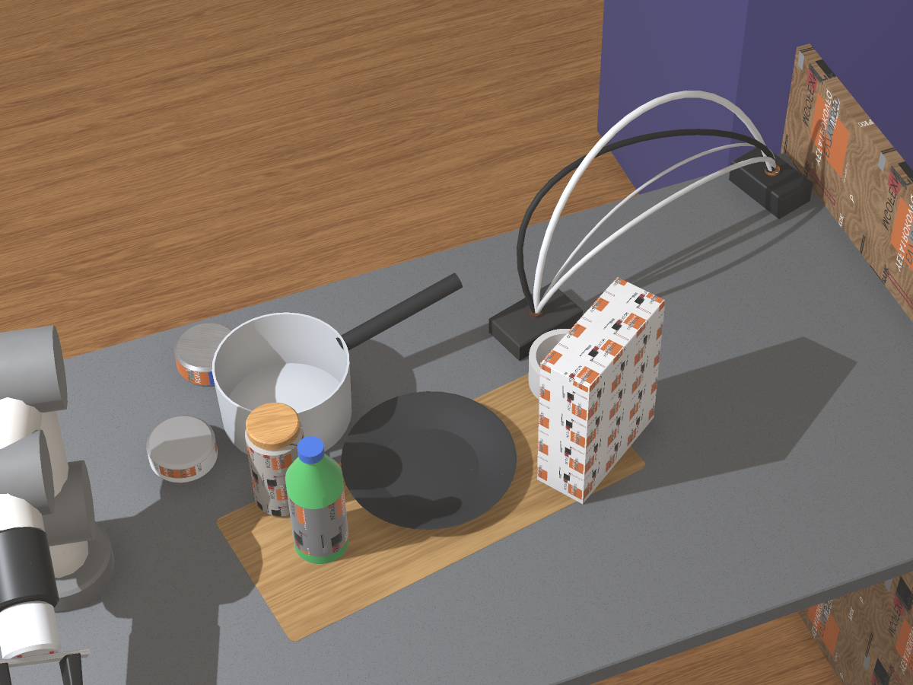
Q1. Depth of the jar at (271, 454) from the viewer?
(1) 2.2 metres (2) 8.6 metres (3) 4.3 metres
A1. (1) 2.2 metres

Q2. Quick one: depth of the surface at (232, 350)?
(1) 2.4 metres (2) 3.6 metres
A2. (1) 2.4 metres

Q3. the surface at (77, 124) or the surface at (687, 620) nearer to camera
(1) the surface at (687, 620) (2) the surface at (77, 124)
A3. (1) the surface at (687, 620)

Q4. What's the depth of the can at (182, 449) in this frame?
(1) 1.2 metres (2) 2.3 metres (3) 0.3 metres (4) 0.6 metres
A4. (2) 2.3 metres

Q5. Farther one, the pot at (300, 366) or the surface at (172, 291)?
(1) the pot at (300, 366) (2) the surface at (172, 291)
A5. (2) the surface at (172, 291)

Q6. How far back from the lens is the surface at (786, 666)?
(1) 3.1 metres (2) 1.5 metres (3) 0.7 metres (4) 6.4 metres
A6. (1) 3.1 metres

